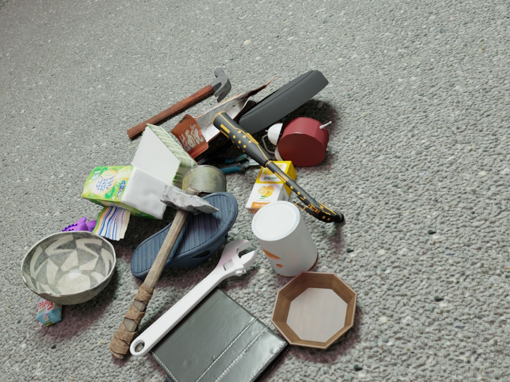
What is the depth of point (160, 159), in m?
1.054
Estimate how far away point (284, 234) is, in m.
0.756
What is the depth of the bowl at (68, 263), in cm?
96.4
